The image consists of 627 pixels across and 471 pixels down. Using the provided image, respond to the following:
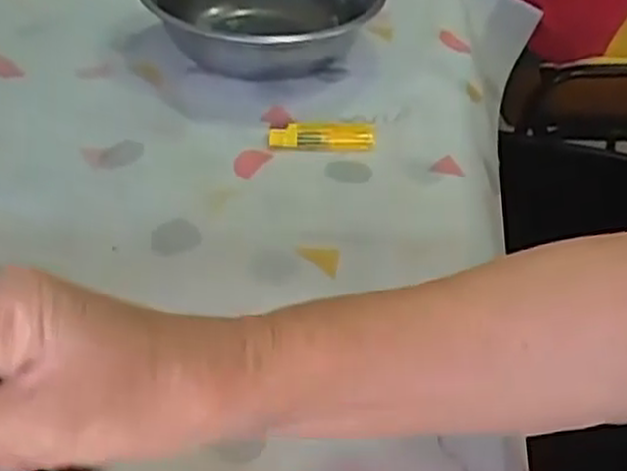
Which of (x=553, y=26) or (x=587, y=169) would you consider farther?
(x=587, y=169)

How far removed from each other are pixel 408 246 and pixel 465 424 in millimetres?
187

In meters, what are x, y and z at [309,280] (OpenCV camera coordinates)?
(-0.002, 0.028, 0.477)

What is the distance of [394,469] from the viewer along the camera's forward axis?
14.10 inches

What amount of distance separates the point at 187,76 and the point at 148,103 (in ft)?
0.222

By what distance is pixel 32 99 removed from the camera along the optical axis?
2.023 ft

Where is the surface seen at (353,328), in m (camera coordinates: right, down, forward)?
(0.014, 0.034, 0.283)

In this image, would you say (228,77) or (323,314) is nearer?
(323,314)

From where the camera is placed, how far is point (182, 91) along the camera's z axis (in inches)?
25.67

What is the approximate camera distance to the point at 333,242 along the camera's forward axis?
48.8 cm

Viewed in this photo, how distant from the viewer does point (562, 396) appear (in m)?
0.320

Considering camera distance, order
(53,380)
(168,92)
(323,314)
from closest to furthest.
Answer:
(53,380) < (323,314) < (168,92)

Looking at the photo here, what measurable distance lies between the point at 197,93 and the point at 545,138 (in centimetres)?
65.5

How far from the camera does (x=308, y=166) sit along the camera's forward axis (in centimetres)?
55.1

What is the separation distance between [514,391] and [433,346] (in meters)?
0.046

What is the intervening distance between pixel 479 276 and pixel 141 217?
0.248 meters

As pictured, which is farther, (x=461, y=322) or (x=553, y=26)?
(x=553, y=26)

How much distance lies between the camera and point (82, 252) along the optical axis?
48.1cm

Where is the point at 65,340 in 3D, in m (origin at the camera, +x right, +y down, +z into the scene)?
(-0.076, 0.032, 0.238)

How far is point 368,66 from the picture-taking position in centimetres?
66.4

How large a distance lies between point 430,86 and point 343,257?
233mm

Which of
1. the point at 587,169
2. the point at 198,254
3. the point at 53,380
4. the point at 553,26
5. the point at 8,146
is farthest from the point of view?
the point at 587,169

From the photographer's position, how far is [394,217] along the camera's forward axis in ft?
1.733
